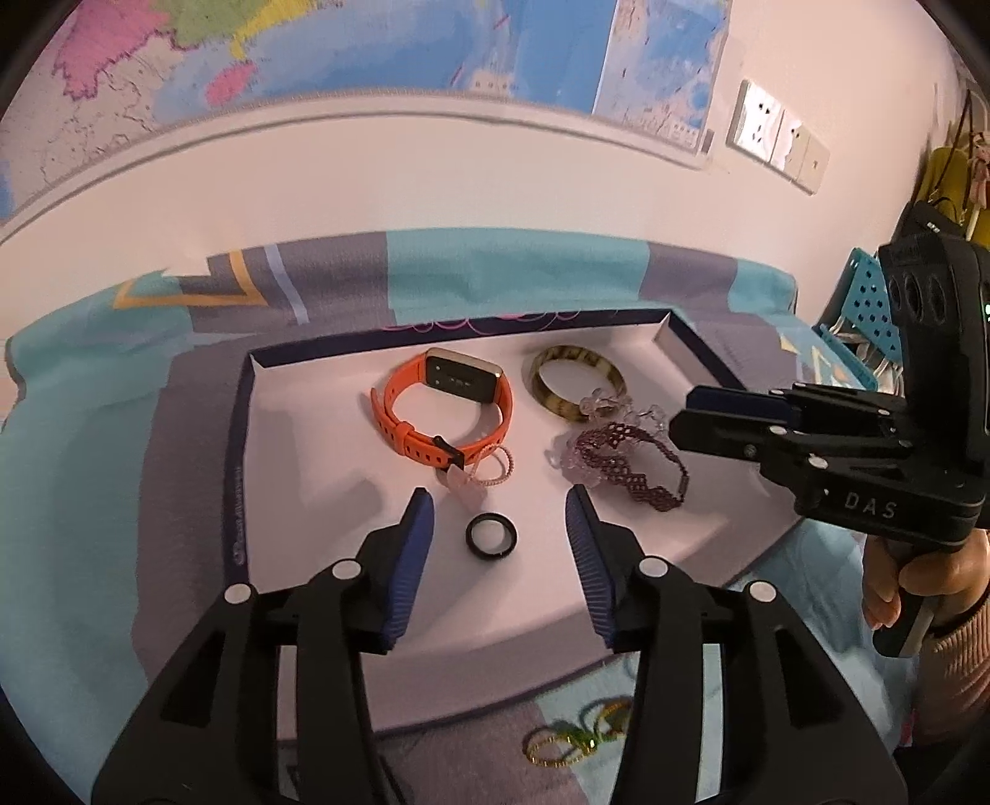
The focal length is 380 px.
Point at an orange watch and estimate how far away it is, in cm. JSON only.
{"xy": [445, 370], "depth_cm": 20.3}
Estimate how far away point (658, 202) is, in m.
0.32
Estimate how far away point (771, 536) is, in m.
0.17
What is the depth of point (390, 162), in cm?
22.8
